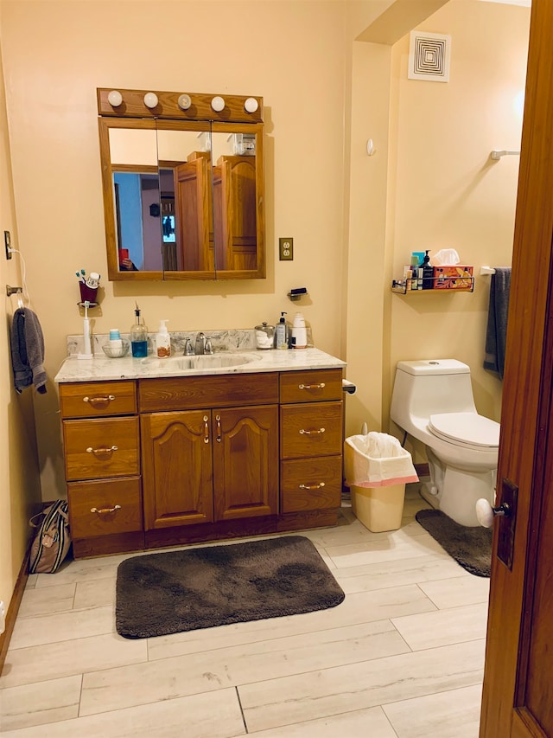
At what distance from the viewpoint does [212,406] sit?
258 cm

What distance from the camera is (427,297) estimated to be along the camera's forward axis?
3281 mm

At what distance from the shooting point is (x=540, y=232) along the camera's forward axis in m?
0.88

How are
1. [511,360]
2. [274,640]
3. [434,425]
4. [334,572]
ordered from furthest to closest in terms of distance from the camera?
[434,425], [334,572], [274,640], [511,360]

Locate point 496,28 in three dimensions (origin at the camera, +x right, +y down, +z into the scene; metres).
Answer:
(1.18, -1.83, 3.07)

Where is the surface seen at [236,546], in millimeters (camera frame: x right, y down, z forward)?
(-188, 829, 2678)

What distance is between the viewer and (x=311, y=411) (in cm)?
271

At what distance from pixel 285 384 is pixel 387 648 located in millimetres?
1165

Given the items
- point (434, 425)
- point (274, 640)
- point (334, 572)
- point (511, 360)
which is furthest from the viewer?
point (434, 425)

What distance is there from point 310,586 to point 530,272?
5.97 ft

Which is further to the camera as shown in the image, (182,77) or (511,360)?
(182,77)

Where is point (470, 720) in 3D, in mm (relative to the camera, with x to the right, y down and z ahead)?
(582, 1053, 1717)

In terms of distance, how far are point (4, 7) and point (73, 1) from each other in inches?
11.7

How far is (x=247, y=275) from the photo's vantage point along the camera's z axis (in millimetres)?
2930

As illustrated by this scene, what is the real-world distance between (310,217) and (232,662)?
2.15 meters

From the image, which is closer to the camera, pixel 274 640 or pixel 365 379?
pixel 274 640

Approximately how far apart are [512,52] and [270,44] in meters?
1.35

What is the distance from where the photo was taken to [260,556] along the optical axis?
259 centimetres

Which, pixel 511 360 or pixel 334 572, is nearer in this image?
pixel 511 360

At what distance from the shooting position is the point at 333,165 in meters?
3.04

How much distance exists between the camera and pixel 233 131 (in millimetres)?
2795

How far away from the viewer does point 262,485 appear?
8.91 ft

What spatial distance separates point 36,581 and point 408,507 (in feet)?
6.14
